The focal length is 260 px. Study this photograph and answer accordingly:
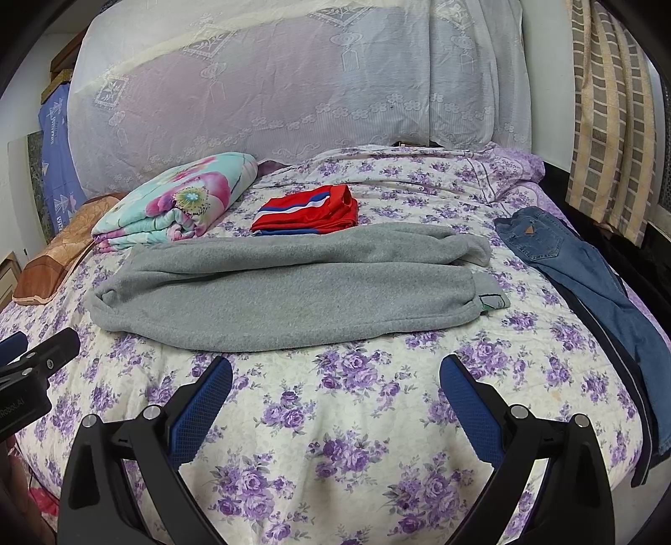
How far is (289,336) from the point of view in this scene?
28.6 centimetres

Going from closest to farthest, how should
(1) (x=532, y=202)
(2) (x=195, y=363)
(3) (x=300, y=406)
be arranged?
(3) (x=300, y=406) → (2) (x=195, y=363) → (1) (x=532, y=202)

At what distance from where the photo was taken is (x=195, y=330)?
0.290 m

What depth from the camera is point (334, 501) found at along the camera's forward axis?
15.0 cm

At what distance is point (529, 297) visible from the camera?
326 mm

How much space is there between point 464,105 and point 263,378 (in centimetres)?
92.1

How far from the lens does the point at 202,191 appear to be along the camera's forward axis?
0.520 metres

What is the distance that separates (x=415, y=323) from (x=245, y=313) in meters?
0.221

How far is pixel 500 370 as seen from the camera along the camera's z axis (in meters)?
0.239

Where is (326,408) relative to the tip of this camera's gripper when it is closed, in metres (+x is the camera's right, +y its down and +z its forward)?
(-0.011, 0.080, 0.096)

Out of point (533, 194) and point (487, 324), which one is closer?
point (487, 324)

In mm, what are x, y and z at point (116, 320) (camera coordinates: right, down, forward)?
(-310, 49, 262)

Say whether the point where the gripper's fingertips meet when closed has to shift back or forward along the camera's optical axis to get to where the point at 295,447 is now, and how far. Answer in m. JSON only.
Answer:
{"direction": "forward", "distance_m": 0.063}

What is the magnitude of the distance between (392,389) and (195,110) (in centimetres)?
97.6

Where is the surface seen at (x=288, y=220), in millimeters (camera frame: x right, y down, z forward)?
(-100, -135, 520)

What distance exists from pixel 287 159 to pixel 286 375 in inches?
30.23

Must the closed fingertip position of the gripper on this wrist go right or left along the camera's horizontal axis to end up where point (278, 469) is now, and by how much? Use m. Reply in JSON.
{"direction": "left", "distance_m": 0.051}

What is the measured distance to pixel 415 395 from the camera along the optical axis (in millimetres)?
228

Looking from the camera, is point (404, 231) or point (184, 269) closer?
point (184, 269)

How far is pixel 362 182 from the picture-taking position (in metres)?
0.698

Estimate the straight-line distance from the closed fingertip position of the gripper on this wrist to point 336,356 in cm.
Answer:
15.1

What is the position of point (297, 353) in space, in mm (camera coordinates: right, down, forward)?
(-45, 78, 285)

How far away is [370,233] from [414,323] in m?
0.171

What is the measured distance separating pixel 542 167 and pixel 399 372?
87.7 centimetres

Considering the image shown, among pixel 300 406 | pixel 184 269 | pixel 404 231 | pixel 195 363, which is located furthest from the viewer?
pixel 404 231

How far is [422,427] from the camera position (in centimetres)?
19.9

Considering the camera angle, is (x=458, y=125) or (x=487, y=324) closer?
(x=487, y=324)
